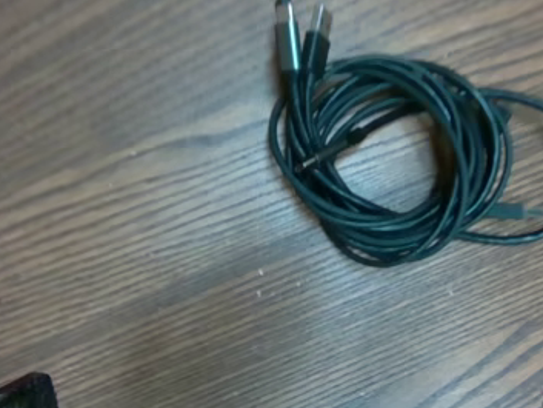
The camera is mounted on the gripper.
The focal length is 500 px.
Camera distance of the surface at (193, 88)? ~0.263 m.
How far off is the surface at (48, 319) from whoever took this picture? ~0.253 m.
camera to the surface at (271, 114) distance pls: ~0.257 m.
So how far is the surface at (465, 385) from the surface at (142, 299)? ~0.171 m.
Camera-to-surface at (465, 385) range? ~0.246 m.
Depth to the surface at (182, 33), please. ~0.266 m.
